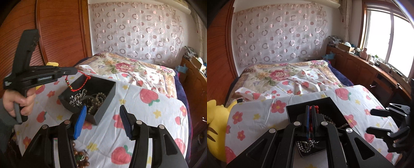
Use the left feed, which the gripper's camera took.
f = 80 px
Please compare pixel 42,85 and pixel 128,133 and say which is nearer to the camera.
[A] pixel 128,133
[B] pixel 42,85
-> A
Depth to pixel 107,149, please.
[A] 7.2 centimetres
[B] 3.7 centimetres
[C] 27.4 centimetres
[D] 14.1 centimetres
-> D
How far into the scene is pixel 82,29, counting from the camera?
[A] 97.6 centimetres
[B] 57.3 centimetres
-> A
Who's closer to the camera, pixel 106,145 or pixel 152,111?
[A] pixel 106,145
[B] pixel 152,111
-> A
